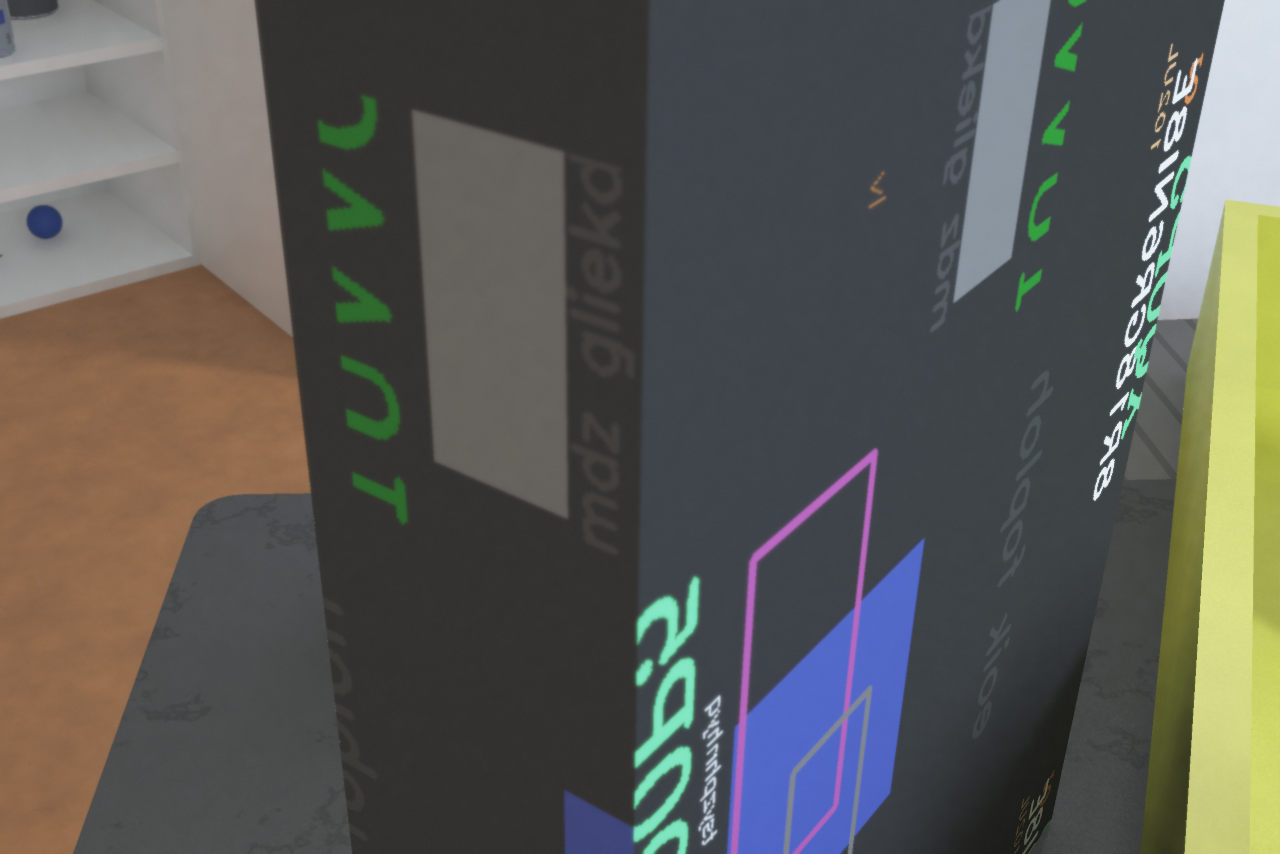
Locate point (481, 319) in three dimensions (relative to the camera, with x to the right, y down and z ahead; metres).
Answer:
(-0.018, -0.012, 0.169)

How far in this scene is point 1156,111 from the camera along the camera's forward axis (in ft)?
0.91

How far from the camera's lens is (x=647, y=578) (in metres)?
0.17

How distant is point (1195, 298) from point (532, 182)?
0.81m

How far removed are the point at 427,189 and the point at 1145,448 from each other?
46.7cm

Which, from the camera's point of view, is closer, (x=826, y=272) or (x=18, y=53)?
(x=826, y=272)

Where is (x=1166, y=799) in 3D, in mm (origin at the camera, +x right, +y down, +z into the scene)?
(123, 87, 353)

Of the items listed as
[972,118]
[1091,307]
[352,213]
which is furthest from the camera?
[1091,307]

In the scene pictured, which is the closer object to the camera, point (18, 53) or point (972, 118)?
point (972, 118)

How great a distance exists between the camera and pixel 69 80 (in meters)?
2.25

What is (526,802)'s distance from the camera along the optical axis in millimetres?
202

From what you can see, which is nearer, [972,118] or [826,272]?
[826,272]

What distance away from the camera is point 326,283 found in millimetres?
182

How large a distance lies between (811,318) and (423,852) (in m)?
0.10

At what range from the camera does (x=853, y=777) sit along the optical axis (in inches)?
10.06

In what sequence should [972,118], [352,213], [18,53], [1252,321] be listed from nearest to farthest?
[352,213]
[972,118]
[1252,321]
[18,53]

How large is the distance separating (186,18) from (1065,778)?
1.76m

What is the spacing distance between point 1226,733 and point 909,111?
0.19 m

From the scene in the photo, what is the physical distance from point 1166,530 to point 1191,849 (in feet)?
0.80

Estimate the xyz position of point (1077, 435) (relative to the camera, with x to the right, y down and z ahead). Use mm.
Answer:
(88, 2, 304)

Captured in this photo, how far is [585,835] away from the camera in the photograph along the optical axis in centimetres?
19.7

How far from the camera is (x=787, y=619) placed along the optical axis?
21.0cm

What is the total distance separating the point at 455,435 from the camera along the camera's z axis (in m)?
0.18
